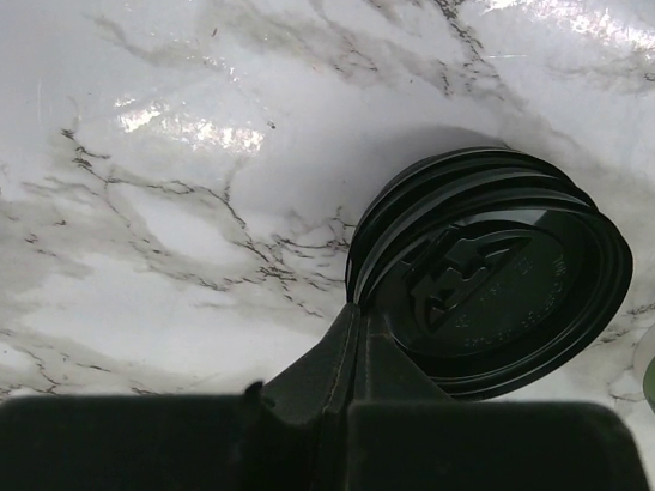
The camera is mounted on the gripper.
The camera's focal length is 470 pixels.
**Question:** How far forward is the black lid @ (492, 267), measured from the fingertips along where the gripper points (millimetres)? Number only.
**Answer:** 16

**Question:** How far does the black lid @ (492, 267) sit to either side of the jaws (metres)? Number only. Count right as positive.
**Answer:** 0.043

